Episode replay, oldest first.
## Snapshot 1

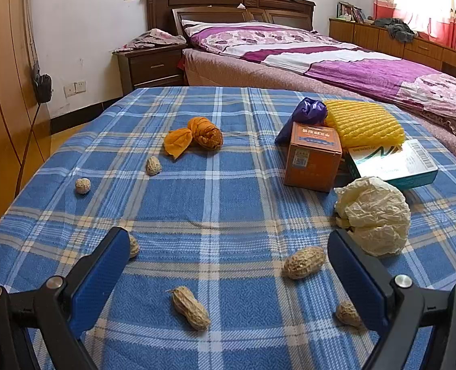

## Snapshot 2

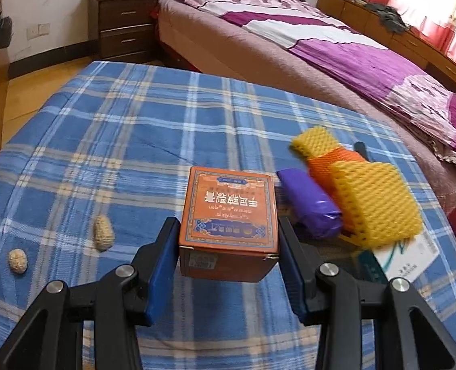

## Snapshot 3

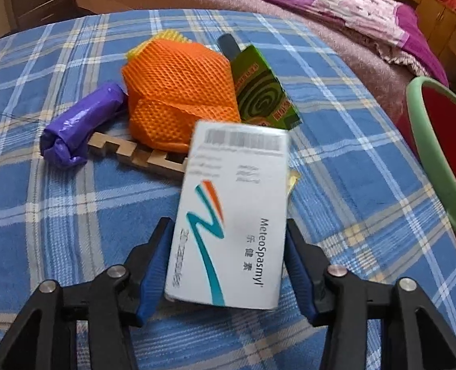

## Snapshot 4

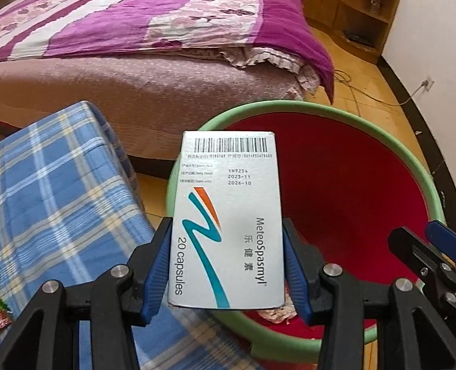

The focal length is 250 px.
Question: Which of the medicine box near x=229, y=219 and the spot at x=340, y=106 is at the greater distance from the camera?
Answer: The spot at x=340, y=106.

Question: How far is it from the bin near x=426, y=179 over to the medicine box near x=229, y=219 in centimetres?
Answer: 21.0 cm.

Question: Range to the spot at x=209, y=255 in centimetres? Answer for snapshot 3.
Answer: 10.2 cm.

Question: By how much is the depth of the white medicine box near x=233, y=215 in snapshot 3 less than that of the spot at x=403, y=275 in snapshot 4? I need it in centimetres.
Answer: 7.6 cm.

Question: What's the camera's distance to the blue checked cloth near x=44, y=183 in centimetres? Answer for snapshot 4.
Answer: 20.7 cm.

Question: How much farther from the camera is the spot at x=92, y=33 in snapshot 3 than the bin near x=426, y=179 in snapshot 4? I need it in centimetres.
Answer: 3.3 cm.

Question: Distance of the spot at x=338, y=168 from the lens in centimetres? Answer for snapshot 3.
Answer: 17.2 cm.

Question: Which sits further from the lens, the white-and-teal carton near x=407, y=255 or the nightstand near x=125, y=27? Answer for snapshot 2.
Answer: The nightstand.

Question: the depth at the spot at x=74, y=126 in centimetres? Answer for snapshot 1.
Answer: 165.9 cm.

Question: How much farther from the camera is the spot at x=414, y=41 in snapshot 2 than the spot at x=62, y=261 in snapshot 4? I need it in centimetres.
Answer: 173.4 cm.

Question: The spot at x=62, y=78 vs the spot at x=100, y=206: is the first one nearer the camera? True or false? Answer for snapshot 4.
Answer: False.

